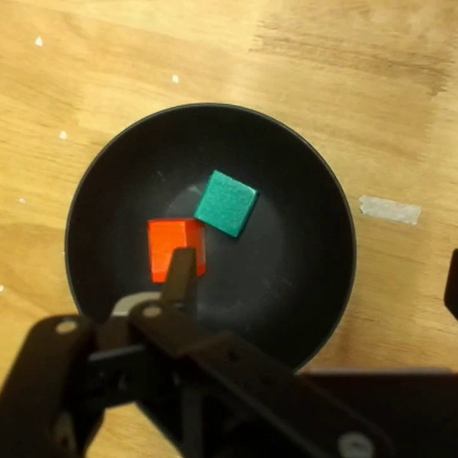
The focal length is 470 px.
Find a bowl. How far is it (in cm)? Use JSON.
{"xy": [289, 254], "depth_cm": 32.8}
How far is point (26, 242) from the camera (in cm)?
35.8
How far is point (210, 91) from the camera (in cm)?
33.7
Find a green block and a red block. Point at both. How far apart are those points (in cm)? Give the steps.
Green block: pixel (227, 203), depth ≈ 31.9 cm
Red block: pixel (163, 245), depth ≈ 30.5 cm
Gap in the image plane ≈ 5.0 cm
Depth gap = 31.9 − 30.5 = 1.4 cm
Distance = √(gap in the image plane² + depth gap²) = √(5.0² + 1.4²) = 5.2 cm
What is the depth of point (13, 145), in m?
0.36
